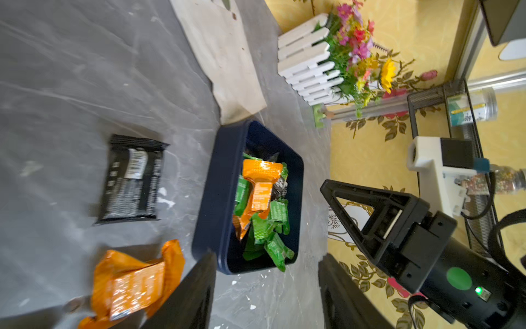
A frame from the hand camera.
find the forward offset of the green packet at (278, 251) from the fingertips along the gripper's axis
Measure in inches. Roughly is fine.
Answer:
5 in more.
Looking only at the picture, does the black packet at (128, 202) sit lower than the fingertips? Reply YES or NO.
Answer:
NO.
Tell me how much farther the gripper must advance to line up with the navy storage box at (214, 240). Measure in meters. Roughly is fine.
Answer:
0.09 m or so.
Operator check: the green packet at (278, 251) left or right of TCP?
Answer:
Hmm, right.
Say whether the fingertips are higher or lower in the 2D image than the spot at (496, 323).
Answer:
In the 2D image, the fingertips appear higher than the spot at (496, 323).
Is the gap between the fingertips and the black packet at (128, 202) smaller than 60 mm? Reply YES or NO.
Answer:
NO.
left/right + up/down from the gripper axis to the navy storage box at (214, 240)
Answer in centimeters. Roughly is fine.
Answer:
It's 6 cm to the left and 8 cm down in the gripper's frame.
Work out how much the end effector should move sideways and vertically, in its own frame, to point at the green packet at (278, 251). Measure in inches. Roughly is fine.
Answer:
The sideways and vertical offset from the gripper's axis to the green packet at (278, 251) is 1 in to the right and 6 in down.
